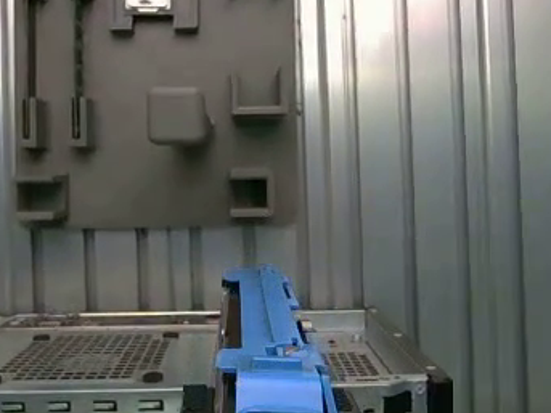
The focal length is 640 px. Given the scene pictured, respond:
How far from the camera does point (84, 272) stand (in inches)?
18.50

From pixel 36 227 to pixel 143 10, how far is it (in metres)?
0.179

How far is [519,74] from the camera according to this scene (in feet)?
1.581

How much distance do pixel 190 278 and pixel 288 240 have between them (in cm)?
7.8

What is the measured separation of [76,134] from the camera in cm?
43.9

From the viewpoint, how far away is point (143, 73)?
45.6 cm

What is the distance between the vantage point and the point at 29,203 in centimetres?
43.5

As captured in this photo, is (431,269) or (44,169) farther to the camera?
(431,269)

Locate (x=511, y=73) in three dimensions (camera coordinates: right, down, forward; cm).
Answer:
(17.7, -10.1, 48.2)

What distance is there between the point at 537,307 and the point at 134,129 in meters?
0.328

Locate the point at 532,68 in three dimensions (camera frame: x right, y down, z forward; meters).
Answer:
(0.192, -0.104, 0.482)

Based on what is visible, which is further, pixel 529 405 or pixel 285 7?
pixel 529 405

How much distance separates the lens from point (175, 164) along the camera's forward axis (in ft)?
1.521

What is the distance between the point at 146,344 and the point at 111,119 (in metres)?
0.171

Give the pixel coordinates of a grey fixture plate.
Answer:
[156,82]

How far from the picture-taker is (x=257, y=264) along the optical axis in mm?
477

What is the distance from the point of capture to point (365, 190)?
0.480m
